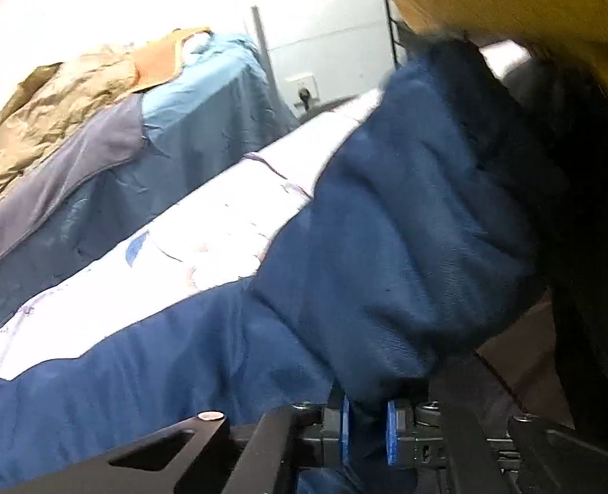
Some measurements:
In terms of distance from the camera, does the spot at (103,416) exceed the spot at (195,474)?
A) No
B) Yes
B
I'm trying to figure out if the spot at (492,375) or the spot at (135,400) is closer to the camera. Which?
A) the spot at (492,375)
B) the spot at (135,400)
A
How far are the spot at (570,372) and the spot at (250,108) from each other?
A) 425 centimetres
B) 65 centimetres
C) 121 centimetres
D) 227 centimetres
B
